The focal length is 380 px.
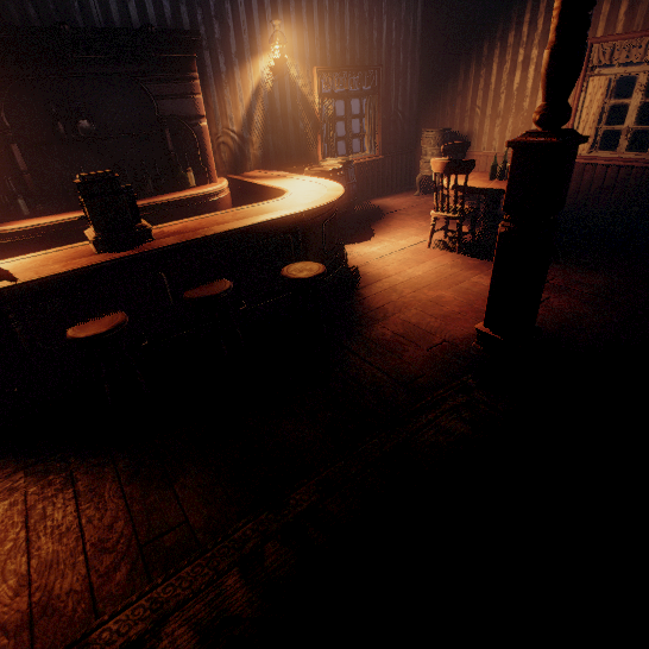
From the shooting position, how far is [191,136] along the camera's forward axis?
5.57 metres

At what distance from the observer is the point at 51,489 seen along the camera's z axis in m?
2.34

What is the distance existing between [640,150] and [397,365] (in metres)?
14.2

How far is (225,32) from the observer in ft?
17.5

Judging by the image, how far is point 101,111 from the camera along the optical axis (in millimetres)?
4794

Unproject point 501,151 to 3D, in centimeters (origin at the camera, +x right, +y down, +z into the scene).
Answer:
(328, -324, 706)

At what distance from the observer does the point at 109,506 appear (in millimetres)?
2215

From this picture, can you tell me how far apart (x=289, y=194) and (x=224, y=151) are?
2202 mm

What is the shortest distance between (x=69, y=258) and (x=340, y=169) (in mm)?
4096

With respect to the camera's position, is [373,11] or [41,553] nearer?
[41,553]

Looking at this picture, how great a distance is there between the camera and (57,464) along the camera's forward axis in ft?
8.19

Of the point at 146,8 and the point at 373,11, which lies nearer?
the point at 146,8

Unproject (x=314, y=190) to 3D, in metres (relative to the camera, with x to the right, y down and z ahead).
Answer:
(-0.13, -1.70, 4.73)

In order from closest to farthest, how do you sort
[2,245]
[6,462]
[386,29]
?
[6,462] < [2,245] < [386,29]

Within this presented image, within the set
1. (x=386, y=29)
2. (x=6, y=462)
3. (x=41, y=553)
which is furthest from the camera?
(x=386, y=29)

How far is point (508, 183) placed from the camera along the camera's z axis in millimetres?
2646

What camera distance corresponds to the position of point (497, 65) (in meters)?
6.57

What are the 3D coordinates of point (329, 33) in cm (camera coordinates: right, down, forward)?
(9, -497, 630)

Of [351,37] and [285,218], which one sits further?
[351,37]

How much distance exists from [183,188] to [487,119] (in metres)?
5.65

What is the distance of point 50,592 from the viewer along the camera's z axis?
184 centimetres

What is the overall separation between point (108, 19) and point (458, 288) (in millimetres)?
5408

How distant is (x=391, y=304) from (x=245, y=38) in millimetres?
4750
